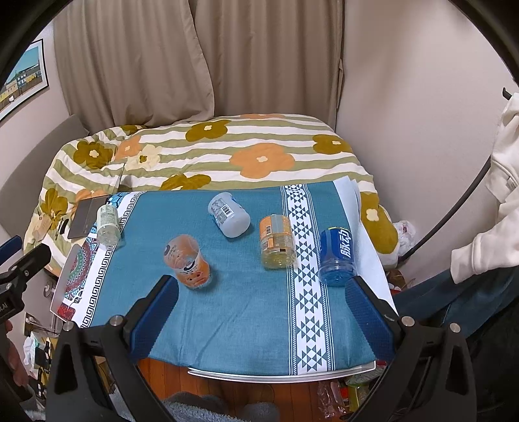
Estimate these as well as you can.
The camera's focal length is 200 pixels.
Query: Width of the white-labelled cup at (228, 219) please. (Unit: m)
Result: Close to 0.058 m.
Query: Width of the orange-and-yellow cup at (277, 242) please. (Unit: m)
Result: Close to 0.057 m.
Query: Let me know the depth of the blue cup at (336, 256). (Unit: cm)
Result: Depth: 29.9 cm.
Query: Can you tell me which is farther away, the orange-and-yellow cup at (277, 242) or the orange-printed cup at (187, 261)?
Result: It would be the orange-and-yellow cup.
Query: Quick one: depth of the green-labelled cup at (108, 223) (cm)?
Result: 35.6 cm, roughly.
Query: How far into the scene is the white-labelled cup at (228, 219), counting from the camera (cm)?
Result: Maybe 35.9 cm.
